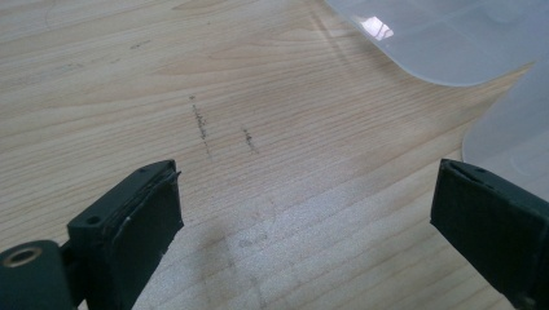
Question: Which object has the greater depth, the surface at (x=113, y=278) or the bare tabletop near (x=194, y=78)?
Answer: bare tabletop near (x=194, y=78)

Question: What's the z-distance of the surface at (x=514, y=203) from the camera? Use inches. Leave out the unit.
Answer: 2.6

Question: When you look at this photo, can you tell me which of the two, the surface at (x=306, y=94) or the surface at (x=233, y=178), is positioned farther away from the camera that took it?
Answer: surface at (x=306, y=94)

